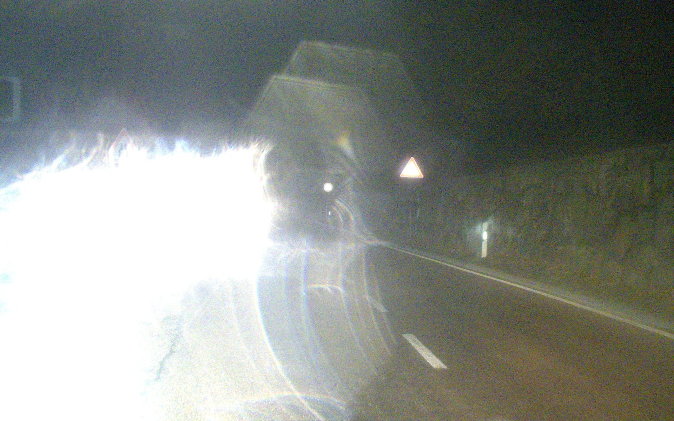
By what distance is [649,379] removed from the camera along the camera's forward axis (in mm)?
10864

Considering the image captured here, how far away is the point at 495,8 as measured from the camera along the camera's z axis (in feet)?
174

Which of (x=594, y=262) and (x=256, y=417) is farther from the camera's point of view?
(x=594, y=262)

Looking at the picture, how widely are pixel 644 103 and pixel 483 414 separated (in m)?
25.6

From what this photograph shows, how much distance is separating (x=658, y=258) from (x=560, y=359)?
7527mm

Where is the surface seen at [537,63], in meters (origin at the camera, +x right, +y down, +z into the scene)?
(6.76, -4.72, 40.08)

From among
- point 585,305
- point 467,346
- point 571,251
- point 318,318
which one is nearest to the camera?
point 467,346

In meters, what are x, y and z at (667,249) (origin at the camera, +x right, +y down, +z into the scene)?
(5.22, 0.68, 18.89)

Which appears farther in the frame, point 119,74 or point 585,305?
point 119,74

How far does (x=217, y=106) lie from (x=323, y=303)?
799cm

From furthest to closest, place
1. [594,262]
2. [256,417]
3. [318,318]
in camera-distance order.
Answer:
1. [594,262]
2. [318,318]
3. [256,417]

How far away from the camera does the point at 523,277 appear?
24.1 m

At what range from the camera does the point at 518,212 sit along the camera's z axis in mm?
29482

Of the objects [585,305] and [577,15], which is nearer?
[585,305]

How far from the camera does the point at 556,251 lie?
2524 centimetres

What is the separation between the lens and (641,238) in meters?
19.8

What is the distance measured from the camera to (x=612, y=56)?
33.9 meters

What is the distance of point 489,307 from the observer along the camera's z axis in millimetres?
18186

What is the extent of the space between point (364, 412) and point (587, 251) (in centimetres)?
1460

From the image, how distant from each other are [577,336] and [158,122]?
43.2ft

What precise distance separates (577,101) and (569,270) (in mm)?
15768

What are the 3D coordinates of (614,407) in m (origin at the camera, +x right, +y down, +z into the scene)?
(2.18, 1.55, 9.36)

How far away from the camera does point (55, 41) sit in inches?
974
